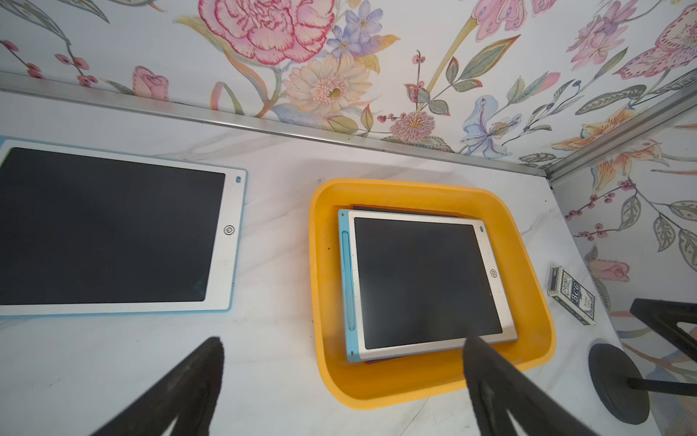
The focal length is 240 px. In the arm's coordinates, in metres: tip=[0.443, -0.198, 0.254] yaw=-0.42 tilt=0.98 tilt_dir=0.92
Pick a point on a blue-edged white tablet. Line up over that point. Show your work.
Blue-edged white tablet: pixel (424, 295)
Going straight down, the gripper lands at: (281, 348)
Gap right in the image ≈ 0.199 m
Gap up in the image ≈ 0.064 m
Image right, in the arm's axes = (cos(yaw), sin(yaw)) = (cos(-0.42), sin(-0.42)) = (0.913, -0.408)
Image up, in the arm's axes = (-sin(yaw), cos(yaw)) = (0.408, 0.913)
Move = gap right × image right + gap up × image up = 0.199 × (0.913, -0.408) + 0.064 × (0.408, 0.913) = (0.208, -0.023) m
Target = tip + move = (0.443, -0.198) + (0.208, -0.023) = (0.651, -0.221) m
Length of the move = √(0.208² + (-0.023)²) = 0.209 m
Lined up already (within 0.02 m)? 0.209 ≥ 0.02, so no
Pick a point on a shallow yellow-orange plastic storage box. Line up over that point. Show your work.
Shallow yellow-orange plastic storage box: pixel (388, 382)
Going straight down, the gripper lands at: (281, 348)
Gap right in the image ≈ 0.119 m
Gap up in the image ≈ -0.033 m
Image right, in the arm's axes = (cos(yaw), sin(yaw)) = (cos(-0.42), sin(-0.42)) = (0.913, -0.408)
Image up, in the arm's axes = (-sin(yaw), cos(yaw)) = (0.408, 0.913)
Move = gap right × image right + gap up × image up = 0.119 × (0.913, -0.408) + (-0.033) × (0.408, 0.913) = (0.095, -0.079) m
Target = tip + move = (0.443, -0.198) + (0.095, -0.079) = (0.538, -0.277) m
Length of the move = √(0.095² + (-0.079)²) = 0.124 m
Lined up already (within 0.02 m)? 0.124 ≥ 0.02, so no
